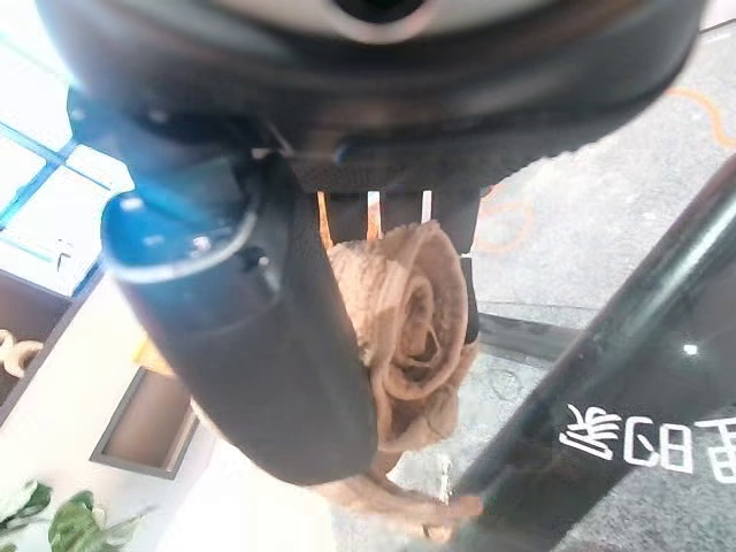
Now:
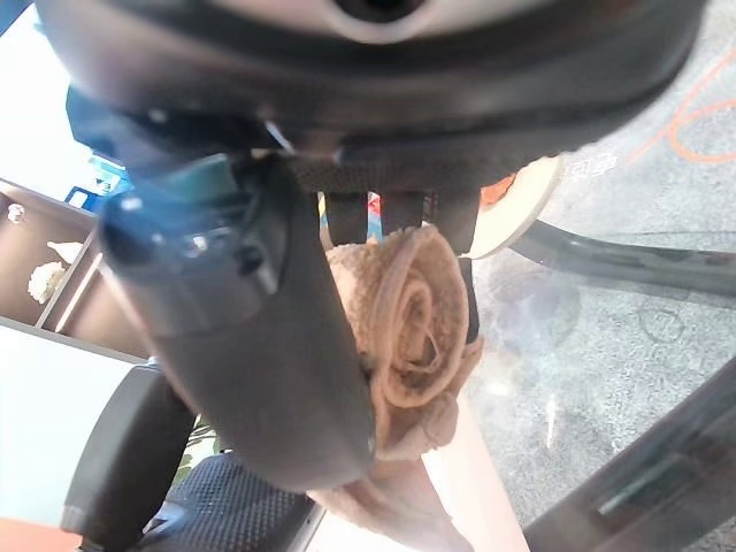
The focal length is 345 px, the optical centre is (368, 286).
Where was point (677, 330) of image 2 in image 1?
[517, 389]
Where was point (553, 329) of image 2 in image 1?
hidden
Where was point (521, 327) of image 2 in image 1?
hidden
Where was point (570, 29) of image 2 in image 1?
on the gripper
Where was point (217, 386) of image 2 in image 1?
on the gripper
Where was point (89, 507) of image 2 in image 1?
out of view
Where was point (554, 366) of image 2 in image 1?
hidden
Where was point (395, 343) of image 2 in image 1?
moved
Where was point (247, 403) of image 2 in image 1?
on the gripper
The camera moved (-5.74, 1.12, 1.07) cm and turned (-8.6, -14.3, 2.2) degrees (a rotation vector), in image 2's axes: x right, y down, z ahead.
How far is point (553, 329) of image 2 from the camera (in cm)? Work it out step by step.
Match in image 1: hidden, so can't triangulate
Depth ≈ 64.8 cm
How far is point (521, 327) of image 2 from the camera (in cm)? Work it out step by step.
Match in image 1: hidden, so can't triangulate
Depth ≈ 72.2 cm
